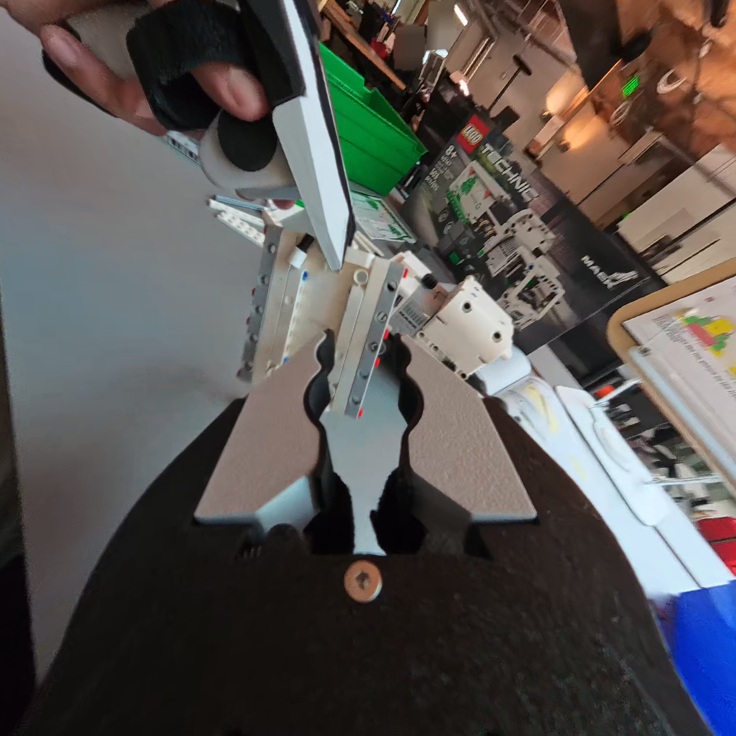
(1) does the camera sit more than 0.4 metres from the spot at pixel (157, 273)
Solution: no
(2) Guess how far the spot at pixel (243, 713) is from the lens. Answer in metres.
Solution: 0.038 metres
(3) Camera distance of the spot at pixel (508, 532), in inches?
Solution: 2.4 inches
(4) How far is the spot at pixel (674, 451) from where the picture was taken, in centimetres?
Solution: 299.6 centimetres
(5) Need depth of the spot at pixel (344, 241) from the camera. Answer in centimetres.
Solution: 14.7 centimetres
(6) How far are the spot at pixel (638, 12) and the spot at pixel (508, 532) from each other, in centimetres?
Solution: 719.3 centimetres
